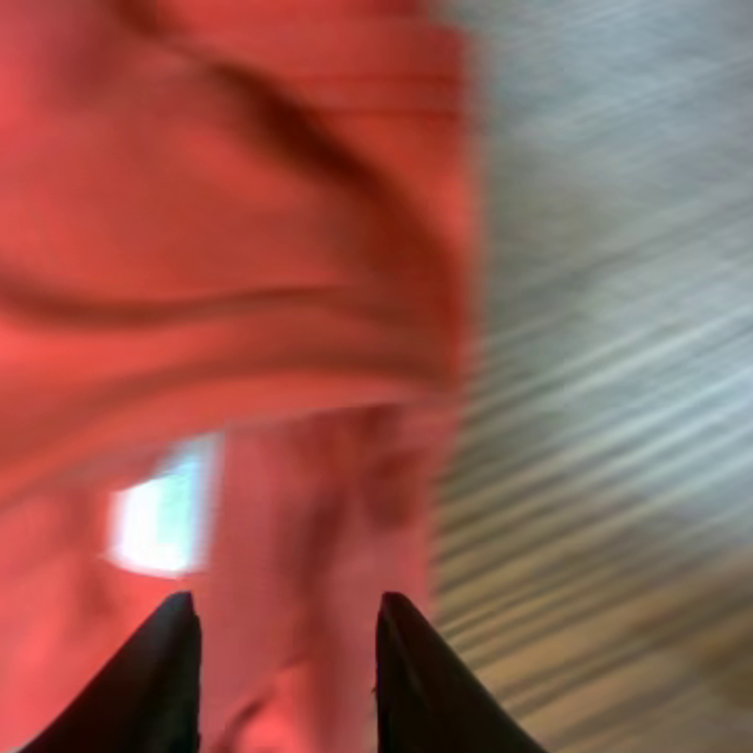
Q: Gripper pointing at the white label at (162, 508) with under 1 inch of offset from its axis?
(A) Yes (B) No
A: B
Q: Given the gripper's current pointing direction, how far ahead of the fingertips is the white label at (162, 508)?
(A) 1.8 inches (B) 1.1 inches (C) 2.7 inches
A: C
Q: Specify the displacement of the fingertips to the red garment at (34, 236), resolved along the gripper's left-right, up-down and forward-back axes.
(A) right 2.3 inches, up 1.3 inches, forward 3.3 inches (B) right 2.3 inches, down 1.3 inches, forward 3.3 inches (C) left 2.3 inches, up 1.3 inches, forward 3.3 inches (D) left 2.3 inches, down 1.3 inches, forward 3.3 inches
A: C
